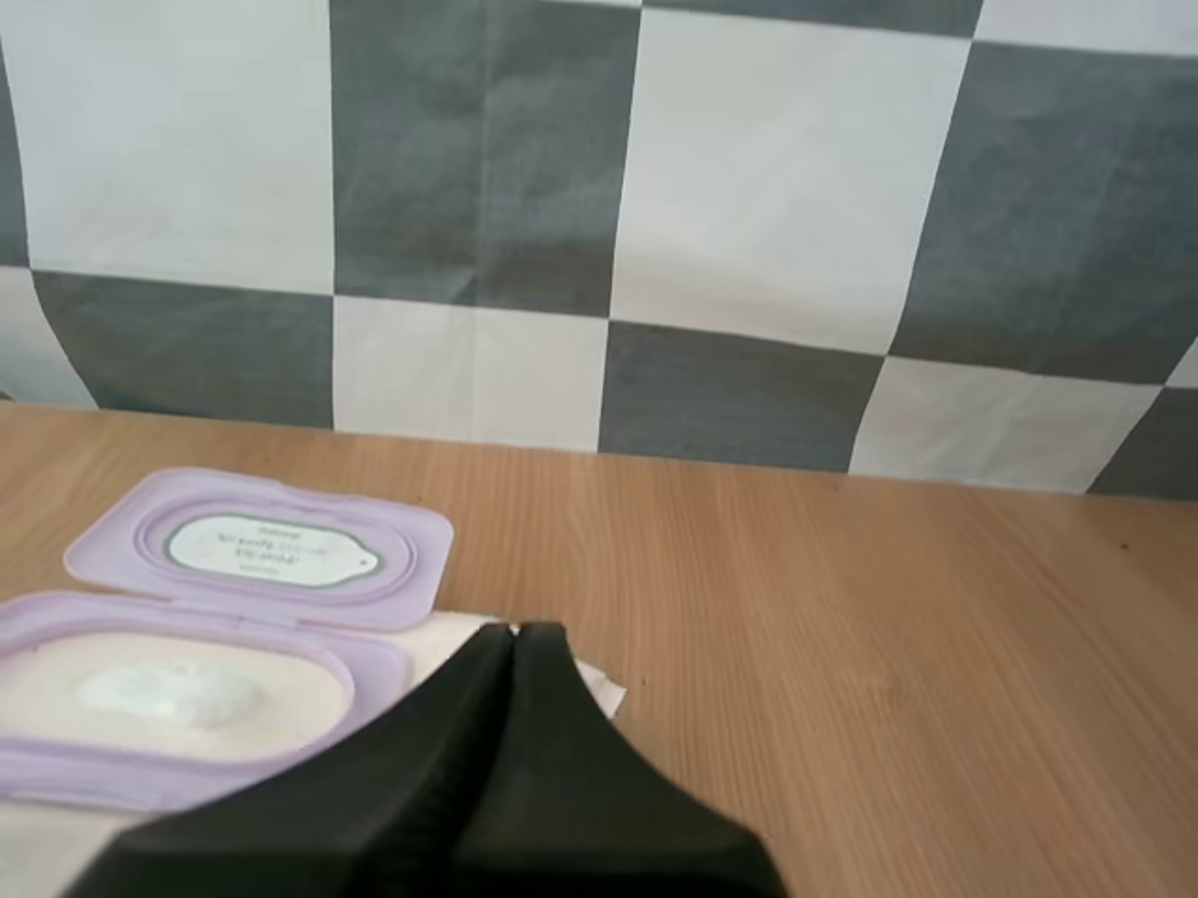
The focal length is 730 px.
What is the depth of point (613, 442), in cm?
43.6
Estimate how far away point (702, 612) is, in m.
0.330
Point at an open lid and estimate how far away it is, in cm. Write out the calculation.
Pixel: (262, 545)
Edge pixels: (99, 520), (438, 581)
Apparent size = √((438 − 99)² + (581 − 520)²) = 344 px
True size ≈ 11.0 cm
Distance from the camera = focal length × true size ÷ apparent size = 730 × 11.0 ÷ 344 = 23.3 cm
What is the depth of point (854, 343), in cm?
40.2
